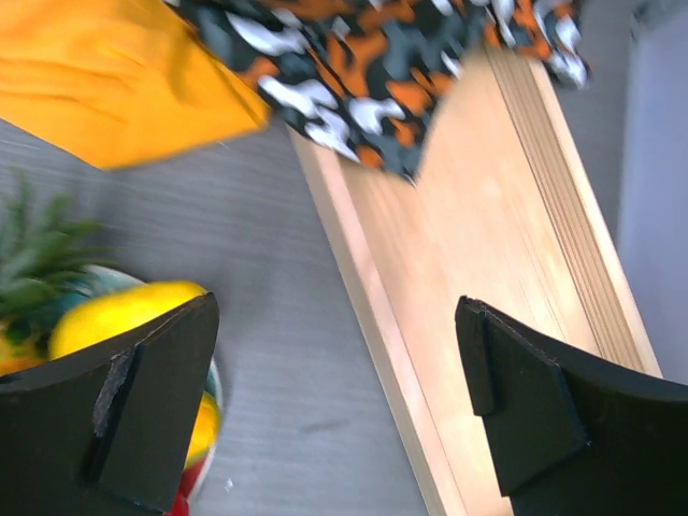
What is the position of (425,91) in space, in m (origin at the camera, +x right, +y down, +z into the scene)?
(0.073, -0.153, 0.387)

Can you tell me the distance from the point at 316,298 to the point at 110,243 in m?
0.172

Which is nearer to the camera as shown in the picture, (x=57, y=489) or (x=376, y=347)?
(x=57, y=489)

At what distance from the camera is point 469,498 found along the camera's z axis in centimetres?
37.2

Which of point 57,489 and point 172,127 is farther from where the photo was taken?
point 172,127

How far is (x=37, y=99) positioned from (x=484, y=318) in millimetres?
376

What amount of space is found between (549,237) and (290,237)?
25.8 centimetres

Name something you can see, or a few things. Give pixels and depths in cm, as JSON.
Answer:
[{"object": "board", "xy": [484, 269], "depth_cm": 40.0}, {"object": "mango", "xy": [118, 312], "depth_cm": 25.9}]

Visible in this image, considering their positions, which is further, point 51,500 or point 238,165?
point 238,165

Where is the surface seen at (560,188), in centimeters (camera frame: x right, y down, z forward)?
(20.5, -6.6, 39.9)

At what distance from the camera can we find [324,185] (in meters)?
0.334

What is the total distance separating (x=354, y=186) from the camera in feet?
1.235

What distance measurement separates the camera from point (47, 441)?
66mm

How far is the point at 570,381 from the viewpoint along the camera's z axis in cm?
8.0

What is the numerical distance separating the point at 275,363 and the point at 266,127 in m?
0.205

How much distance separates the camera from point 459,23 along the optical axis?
0.341m

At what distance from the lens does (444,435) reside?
1.221 feet

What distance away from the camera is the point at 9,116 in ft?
1.064
